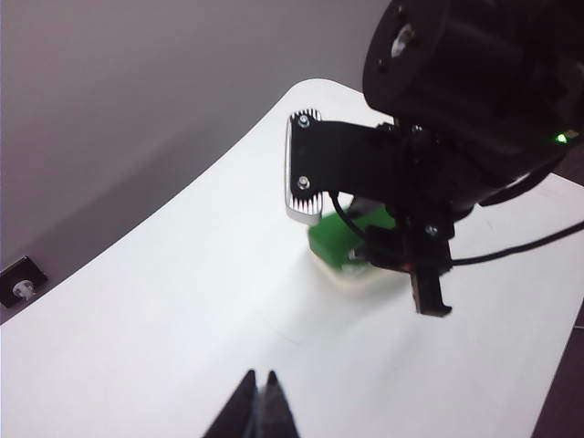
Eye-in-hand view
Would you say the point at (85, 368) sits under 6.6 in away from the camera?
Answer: No.
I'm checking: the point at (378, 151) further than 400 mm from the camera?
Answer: No.
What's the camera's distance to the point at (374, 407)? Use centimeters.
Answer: 35.6 cm.
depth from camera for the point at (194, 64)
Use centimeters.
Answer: 84.9 cm.
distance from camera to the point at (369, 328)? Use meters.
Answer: 0.400 m.
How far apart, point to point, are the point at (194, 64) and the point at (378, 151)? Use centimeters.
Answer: 70.4 cm.
